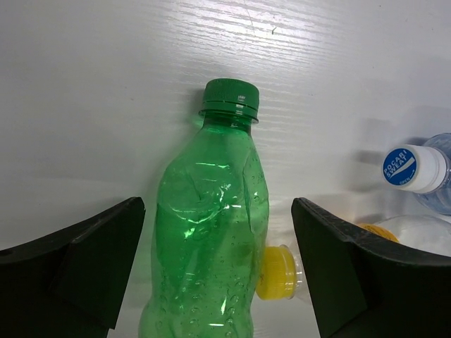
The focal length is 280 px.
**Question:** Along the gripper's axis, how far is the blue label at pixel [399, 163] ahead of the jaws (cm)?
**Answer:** Measured along the approach axis, the fingertips are short of the blue label at pixel [399, 163] by 3.4 cm.

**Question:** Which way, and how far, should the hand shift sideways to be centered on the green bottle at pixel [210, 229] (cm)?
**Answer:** Laterally, the green bottle at pixel [210, 229] lies away from the gripper tips by 0.2 cm to the left.

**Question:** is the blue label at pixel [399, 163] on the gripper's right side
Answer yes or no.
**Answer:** Yes

